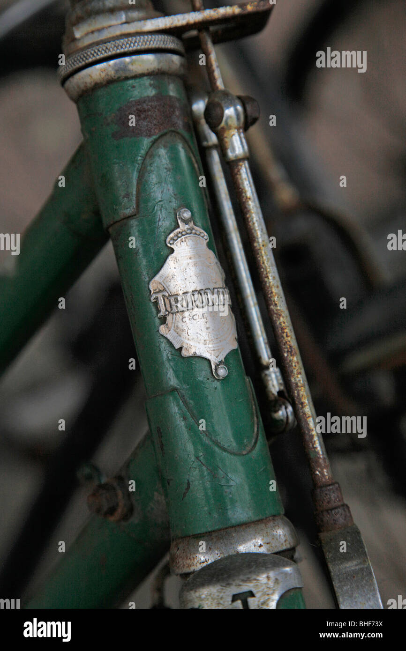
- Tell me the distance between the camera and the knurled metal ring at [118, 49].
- 32.7 centimetres
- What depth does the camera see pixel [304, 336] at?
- 45.3 centimetres
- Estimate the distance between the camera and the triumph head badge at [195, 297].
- 32.5 centimetres
